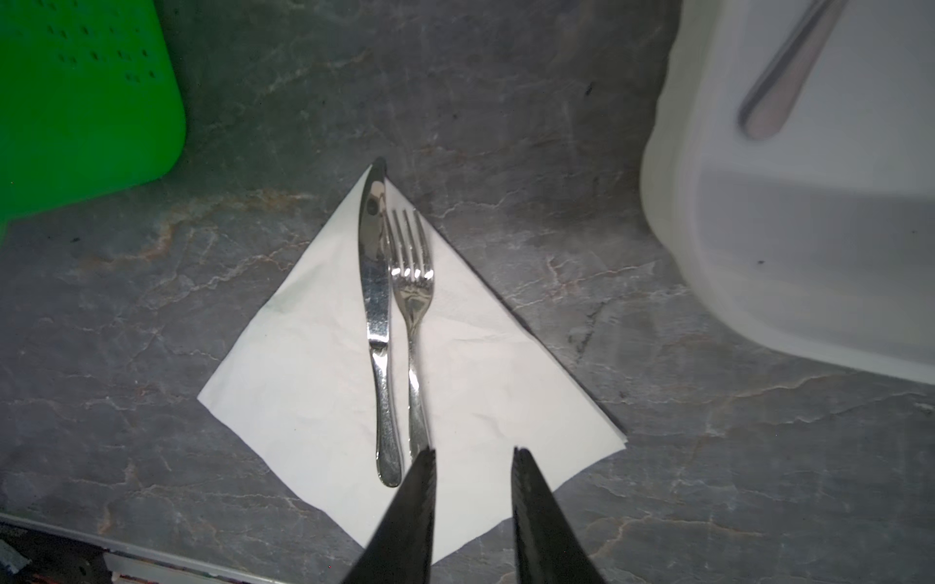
1. As the picture shows it, must the slim metal knife seen at <375, 282> be moved right or left so that it lines up with the unmoving gripper?
right
2. With fingertips that can travel 4 inches in a straight line, would the gripper fail to reach the napkin seen at <304, 394>? Yes or no?
Yes
3. Judging by the image, which way, down or up, should the napkin seen at <304, 394> go to reach the slim metal knife seen at <375, 282>?
up
4. Along the gripper's pointing axis, does a displacement of 2 inches leave the fingertips short of the plane level with the slim metal knife seen at <375, 282>? Yes or no?
Yes
